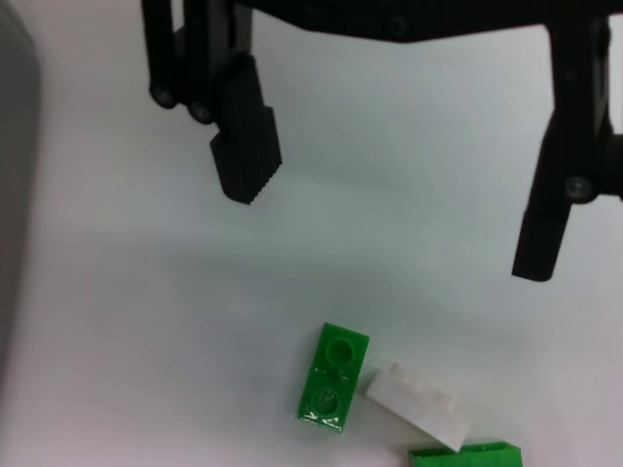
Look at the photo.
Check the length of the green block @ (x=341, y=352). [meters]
0.030 m.

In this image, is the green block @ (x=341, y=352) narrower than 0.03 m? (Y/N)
Y.

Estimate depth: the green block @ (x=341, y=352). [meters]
0.188 m.

